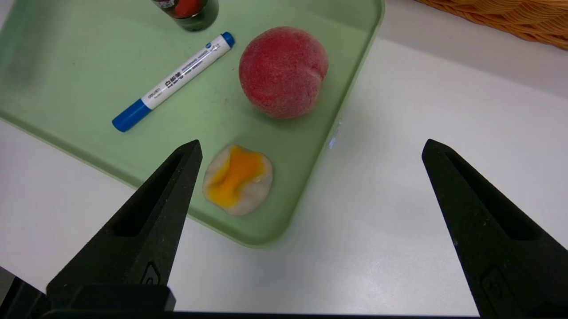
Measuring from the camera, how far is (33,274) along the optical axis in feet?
0.97

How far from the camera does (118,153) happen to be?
29.4 centimetres

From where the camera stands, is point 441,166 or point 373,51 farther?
point 373,51

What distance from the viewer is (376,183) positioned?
0.844 feet

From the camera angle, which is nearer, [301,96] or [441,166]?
[441,166]

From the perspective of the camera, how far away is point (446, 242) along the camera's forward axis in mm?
244

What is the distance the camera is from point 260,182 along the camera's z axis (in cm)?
24.3

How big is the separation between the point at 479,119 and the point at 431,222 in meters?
0.10

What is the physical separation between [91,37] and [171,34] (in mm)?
95

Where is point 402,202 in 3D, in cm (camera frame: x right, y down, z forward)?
(10.2, 3.6, 25.3)

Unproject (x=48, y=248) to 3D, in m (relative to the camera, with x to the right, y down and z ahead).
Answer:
(-0.247, 0.091, 0.296)

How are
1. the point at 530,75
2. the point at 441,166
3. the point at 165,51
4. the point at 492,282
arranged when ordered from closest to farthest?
the point at 492,282, the point at 441,166, the point at 530,75, the point at 165,51

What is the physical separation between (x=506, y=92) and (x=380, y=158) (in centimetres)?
12.4

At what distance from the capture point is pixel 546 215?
0.774 ft

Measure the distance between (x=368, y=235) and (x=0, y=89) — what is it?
427 millimetres

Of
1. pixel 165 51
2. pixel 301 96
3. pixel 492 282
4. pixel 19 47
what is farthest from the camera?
pixel 19 47

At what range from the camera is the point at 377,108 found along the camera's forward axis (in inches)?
10.38

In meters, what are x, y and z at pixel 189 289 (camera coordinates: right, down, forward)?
(-0.092, 0.121, 0.271)

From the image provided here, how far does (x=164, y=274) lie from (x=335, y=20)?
26.9 centimetres

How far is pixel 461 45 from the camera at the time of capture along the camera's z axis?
0.849 ft

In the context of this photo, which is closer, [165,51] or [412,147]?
[412,147]

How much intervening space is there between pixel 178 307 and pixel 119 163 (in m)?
0.15

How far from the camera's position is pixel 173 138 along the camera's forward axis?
28.7 centimetres
